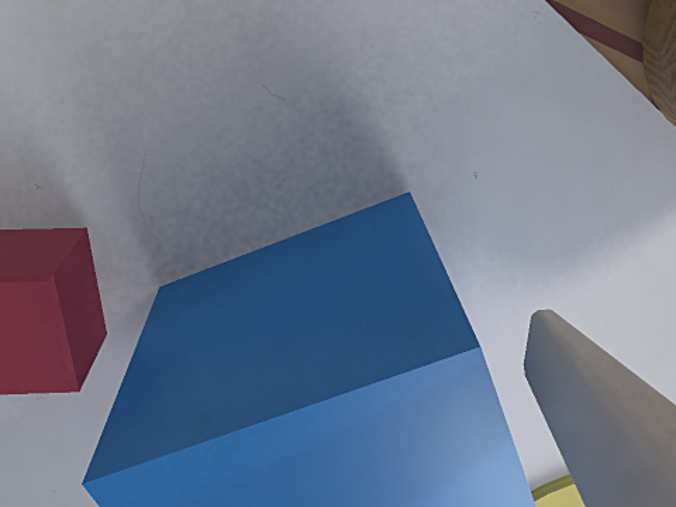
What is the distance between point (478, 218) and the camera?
0.519ft

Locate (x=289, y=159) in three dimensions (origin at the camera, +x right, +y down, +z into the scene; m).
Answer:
(-0.011, -0.022, 0.149)

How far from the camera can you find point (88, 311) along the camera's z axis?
0.151 meters

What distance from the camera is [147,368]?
0.127 m

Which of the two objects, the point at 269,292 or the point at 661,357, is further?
the point at 661,357

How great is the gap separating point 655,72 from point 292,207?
0.283ft

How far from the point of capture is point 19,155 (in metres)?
0.144

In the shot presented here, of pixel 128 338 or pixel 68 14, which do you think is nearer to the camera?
pixel 68 14

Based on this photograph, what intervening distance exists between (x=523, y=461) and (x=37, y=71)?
170 mm

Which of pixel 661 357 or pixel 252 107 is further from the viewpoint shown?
pixel 661 357

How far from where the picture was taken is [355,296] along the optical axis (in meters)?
0.121

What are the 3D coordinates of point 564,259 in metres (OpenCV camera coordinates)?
(0.058, 0.002, 0.165)

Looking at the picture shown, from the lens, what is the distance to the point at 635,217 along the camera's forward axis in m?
0.161

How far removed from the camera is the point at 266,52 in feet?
0.452

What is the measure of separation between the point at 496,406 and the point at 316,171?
0.073 metres

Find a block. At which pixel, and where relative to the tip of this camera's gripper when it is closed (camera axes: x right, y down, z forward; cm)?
(311,383), offset (1.0, 0.6, 0.0)

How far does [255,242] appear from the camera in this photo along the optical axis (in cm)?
15.7

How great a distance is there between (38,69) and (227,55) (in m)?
0.041
